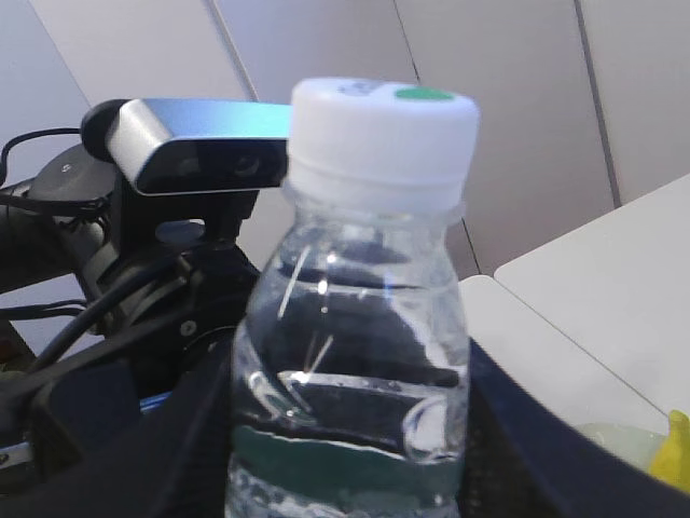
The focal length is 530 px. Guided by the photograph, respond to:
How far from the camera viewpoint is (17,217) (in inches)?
12.73

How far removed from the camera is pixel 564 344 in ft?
2.335

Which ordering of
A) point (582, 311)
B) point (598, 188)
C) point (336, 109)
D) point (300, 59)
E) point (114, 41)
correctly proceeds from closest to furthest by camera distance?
1. point (336, 109)
2. point (582, 311)
3. point (114, 41)
4. point (300, 59)
5. point (598, 188)

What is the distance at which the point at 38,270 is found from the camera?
0.340 metres

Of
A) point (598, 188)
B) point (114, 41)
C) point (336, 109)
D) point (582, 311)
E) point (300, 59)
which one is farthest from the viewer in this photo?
point (598, 188)

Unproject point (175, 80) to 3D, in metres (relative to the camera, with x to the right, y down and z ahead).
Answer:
(-0.394, -0.359, 1.220)

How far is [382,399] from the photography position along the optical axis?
95mm

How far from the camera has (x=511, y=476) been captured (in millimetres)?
77

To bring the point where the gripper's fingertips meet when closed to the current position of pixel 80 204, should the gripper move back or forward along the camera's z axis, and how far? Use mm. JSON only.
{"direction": "forward", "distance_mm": 175}

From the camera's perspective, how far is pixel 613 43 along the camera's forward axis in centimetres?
123.7

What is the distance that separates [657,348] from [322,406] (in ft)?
2.222

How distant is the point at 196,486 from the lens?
0.265 feet

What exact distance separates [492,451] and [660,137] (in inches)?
53.93

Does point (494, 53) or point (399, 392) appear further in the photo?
point (494, 53)

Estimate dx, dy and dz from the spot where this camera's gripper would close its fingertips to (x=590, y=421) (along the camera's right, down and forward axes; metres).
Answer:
(0.271, 0.179, 0.472)

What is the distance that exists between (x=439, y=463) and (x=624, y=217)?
0.948 m

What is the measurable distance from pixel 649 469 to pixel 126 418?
46.4cm

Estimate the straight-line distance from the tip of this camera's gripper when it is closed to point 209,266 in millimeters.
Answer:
136

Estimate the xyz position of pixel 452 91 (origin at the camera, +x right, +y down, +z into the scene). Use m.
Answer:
(0.268, -0.373, 1.354)

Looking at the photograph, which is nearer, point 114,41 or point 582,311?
point 582,311

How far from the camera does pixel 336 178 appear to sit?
94 mm

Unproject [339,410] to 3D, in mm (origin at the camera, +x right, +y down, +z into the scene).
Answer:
(-1, 31, 95)

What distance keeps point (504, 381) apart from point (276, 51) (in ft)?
4.160

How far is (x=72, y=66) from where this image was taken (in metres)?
1.174

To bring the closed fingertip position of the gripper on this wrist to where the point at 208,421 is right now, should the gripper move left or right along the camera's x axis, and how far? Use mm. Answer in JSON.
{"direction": "left", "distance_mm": 22}

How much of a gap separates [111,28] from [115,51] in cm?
4.6

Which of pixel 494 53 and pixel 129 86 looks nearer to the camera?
pixel 129 86
